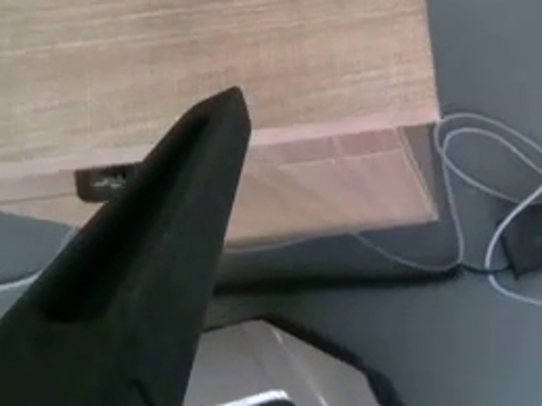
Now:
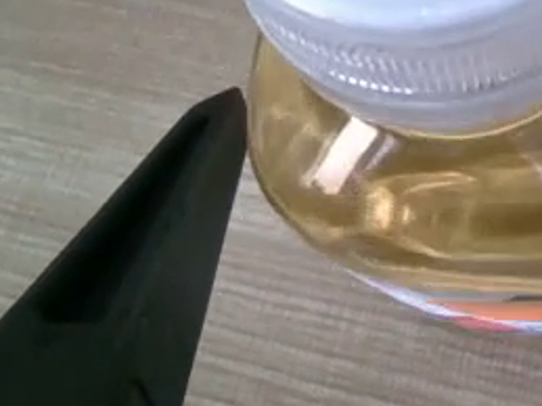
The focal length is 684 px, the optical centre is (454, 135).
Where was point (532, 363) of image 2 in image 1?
out of view
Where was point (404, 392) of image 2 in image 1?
[144, 6]
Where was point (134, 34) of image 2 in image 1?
out of view
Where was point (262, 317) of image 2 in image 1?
out of view
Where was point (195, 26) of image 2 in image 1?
out of view
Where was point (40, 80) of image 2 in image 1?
out of view
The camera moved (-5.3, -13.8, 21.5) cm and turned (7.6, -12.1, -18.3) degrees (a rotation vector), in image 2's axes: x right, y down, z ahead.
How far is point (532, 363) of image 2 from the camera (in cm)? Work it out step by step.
Match in image 1: out of view, so can't triangulate
Depth by eye ≈ 21.0 cm
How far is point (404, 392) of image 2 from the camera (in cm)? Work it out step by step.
Match in image 1: (144, 6)
Lens distortion: small
With the camera's turn undone = (144, 6) rotated by (-7.6, 12.1, 18.3) degrees = (344, 41)
Shift in y = 41 − 392 = -351 px
Pixels from centre = 41 − 135 = -94 px
Depth = (focal length × move down − pixels from centre × move ahead) ÷ shift = (684 × (-13.8) − (-94) × 21.5) ÷ (-351) = (-9439.2 − (-2021)) ÷ (-351) = -7418.2 ÷ (-351) = 21.1 cm
